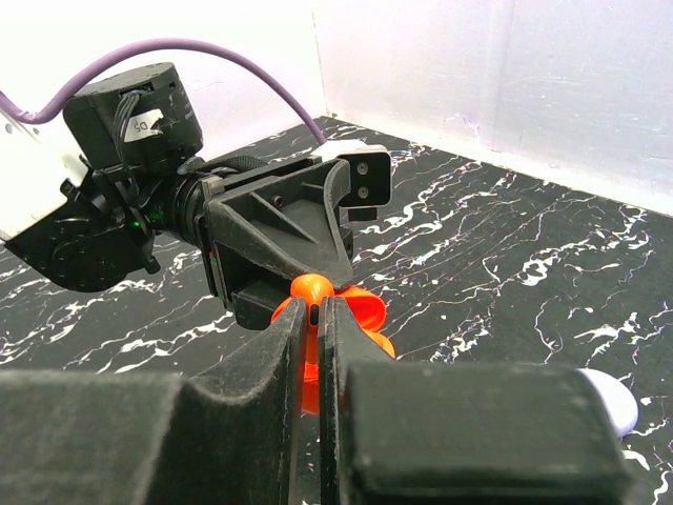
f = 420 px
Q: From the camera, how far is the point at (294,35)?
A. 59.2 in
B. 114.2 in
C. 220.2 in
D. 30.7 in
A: D. 30.7 in
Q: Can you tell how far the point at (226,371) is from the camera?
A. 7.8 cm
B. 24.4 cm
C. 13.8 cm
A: A. 7.8 cm
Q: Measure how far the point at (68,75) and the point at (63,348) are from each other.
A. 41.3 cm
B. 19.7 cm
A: A. 41.3 cm
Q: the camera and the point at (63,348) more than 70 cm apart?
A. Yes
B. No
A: B. No
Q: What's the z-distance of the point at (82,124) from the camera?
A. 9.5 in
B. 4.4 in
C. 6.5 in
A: A. 9.5 in
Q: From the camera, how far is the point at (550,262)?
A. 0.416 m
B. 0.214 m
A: A. 0.416 m
